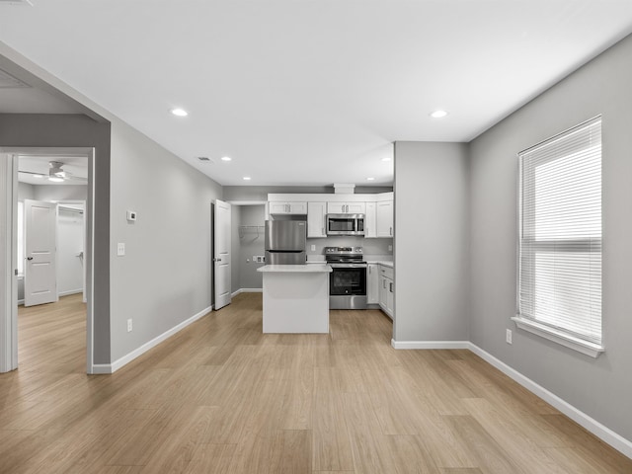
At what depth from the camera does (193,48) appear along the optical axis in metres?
2.06

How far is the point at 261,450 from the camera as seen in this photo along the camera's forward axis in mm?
1969

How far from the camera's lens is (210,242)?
19.9ft

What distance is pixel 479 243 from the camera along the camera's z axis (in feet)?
12.0

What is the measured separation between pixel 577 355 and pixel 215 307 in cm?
525

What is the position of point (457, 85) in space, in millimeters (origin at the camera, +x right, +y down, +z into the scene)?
(1093, -1169, 2539)

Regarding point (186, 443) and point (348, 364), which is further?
point (348, 364)

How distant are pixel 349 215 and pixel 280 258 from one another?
1554mm

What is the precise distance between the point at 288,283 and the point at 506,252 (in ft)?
8.65

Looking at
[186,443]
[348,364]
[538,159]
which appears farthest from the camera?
[348,364]

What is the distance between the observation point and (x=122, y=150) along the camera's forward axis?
332cm

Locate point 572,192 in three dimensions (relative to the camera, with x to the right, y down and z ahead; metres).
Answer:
(1.85, -0.32, 2.38)

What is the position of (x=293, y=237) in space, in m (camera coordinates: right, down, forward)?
(-0.43, 0.01, 6.32)

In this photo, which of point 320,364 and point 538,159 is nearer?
point 538,159

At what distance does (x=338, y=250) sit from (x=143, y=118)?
4.33 metres

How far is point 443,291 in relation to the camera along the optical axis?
12.7ft

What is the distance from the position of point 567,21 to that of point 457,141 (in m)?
2.12

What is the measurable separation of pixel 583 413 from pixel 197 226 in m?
5.09

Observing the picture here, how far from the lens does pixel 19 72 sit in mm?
2188

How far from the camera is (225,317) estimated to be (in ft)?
18.1

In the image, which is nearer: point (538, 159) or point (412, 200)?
point (538, 159)

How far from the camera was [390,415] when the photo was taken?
237cm

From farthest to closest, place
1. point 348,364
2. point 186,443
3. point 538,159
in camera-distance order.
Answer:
point 348,364 → point 538,159 → point 186,443
